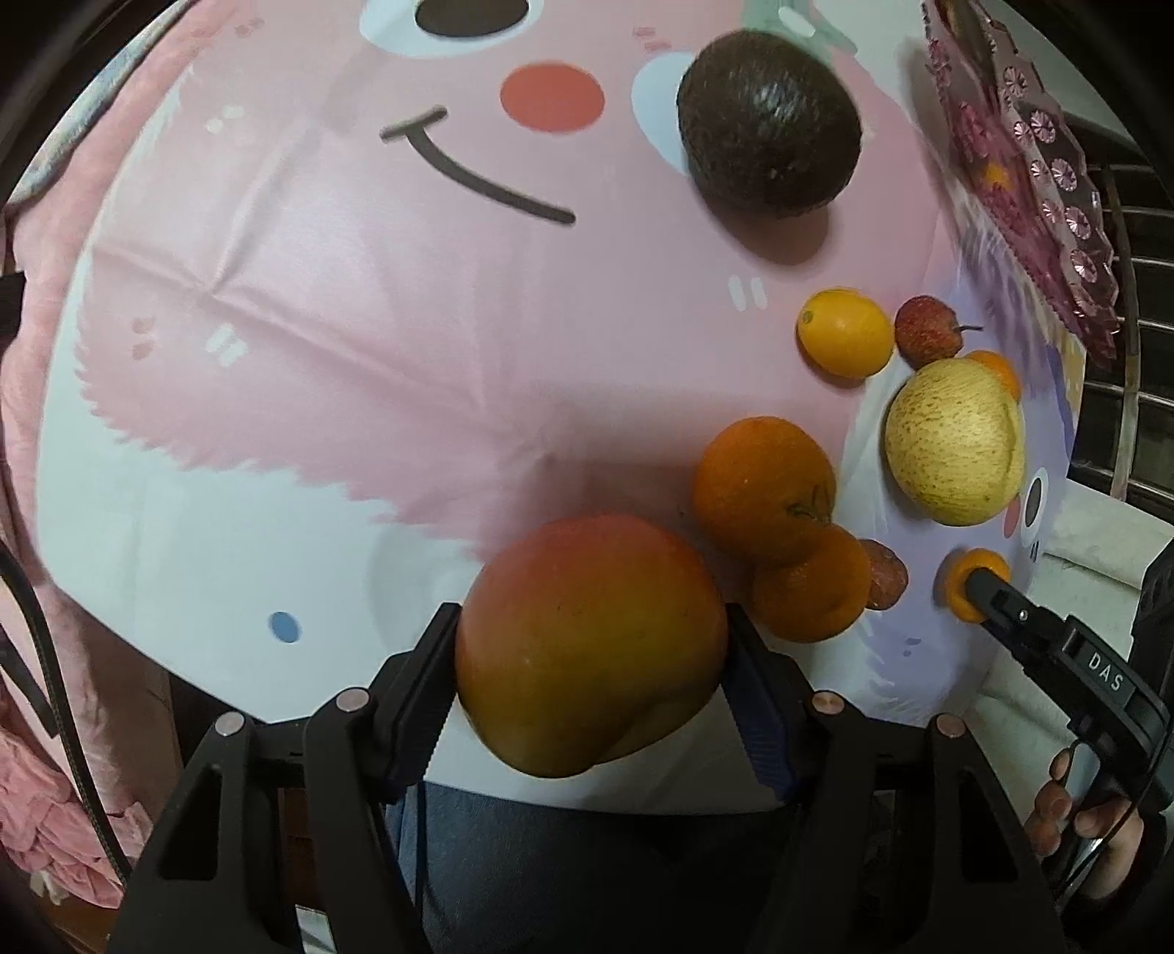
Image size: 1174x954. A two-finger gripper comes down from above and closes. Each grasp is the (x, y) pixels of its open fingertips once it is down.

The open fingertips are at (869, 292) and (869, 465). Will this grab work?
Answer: No

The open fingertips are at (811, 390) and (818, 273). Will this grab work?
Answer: Yes

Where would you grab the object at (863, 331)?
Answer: [[822, 244], [834, 429]]

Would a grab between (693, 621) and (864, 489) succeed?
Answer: Yes

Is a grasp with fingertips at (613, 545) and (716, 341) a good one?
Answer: No

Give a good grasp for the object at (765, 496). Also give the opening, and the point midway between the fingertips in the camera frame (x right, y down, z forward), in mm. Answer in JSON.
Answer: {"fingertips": [[755, 398], [761, 637]], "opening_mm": 90, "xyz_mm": [61, 11, 147]}

